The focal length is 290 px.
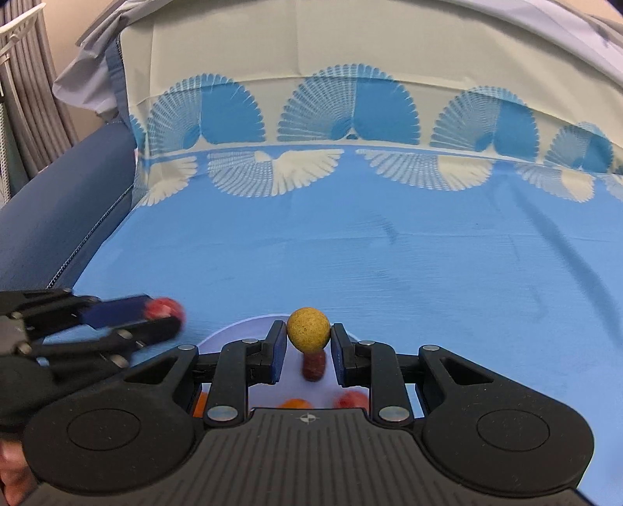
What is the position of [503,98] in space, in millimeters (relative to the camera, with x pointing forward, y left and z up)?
(423, -393, 331)

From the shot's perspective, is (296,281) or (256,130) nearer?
(296,281)

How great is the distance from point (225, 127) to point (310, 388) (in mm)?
504

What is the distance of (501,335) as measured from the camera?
0.243 metres

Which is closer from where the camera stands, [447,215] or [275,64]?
[447,215]

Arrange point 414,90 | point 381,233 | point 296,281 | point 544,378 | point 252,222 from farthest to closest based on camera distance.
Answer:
point 414,90 > point 252,222 > point 381,233 > point 296,281 > point 544,378

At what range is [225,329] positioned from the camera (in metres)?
0.263

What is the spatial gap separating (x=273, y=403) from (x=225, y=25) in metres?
0.616

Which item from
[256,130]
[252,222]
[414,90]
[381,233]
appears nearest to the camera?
[381,233]

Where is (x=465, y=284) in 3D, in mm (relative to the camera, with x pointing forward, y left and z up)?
(298, -177, -26)

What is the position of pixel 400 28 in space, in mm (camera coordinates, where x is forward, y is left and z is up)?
(388, -167, 429)

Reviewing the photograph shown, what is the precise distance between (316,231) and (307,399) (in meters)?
0.224

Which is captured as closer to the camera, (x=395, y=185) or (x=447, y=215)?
(x=447, y=215)

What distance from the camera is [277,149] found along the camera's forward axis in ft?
1.783

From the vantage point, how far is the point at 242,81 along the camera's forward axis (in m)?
0.471

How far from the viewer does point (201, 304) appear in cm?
32.4

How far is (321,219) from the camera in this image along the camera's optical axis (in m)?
0.407

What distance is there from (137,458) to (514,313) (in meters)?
0.339

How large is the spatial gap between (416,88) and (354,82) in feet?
0.387

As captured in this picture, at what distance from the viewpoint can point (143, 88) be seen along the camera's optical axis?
0.474 m

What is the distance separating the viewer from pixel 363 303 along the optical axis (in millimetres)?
301

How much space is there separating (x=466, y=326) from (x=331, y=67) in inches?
18.80

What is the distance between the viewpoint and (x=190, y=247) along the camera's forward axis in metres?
0.399
